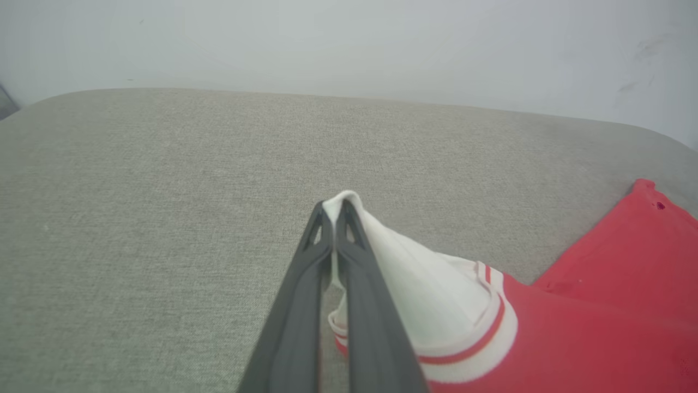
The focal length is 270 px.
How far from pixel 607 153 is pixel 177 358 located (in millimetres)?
511

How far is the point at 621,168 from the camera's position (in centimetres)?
32.1

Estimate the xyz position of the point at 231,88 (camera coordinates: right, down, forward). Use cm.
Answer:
(-23.6, -20.4, 54.1)

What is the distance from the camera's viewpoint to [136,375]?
0.130 metres

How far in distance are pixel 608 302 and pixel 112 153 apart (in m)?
0.426

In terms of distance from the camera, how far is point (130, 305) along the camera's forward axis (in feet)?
0.498

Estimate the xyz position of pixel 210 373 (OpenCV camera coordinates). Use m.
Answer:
(-0.071, 0.096, 0.134)

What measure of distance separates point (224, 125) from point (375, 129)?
0.568 ft

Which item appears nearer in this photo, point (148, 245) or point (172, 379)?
point (172, 379)

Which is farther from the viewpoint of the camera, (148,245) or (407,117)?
(407,117)

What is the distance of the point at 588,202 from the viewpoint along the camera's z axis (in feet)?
0.847

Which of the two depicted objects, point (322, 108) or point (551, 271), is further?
point (322, 108)

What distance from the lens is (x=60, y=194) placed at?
204mm

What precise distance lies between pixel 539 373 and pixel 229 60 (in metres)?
0.604

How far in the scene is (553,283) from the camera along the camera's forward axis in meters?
0.184

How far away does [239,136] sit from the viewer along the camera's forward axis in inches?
11.11

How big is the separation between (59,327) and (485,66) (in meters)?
0.698

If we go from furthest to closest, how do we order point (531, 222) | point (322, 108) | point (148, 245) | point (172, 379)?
point (322, 108)
point (531, 222)
point (148, 245)
point (172, 379)

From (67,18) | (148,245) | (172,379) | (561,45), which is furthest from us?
(561,45)

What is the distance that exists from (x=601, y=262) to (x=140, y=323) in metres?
0.320

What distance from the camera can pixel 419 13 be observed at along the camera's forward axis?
47.8 cm

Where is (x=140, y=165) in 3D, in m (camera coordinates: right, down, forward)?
(-0.185, -0.021, 0.234)

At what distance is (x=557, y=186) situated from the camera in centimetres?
27.2
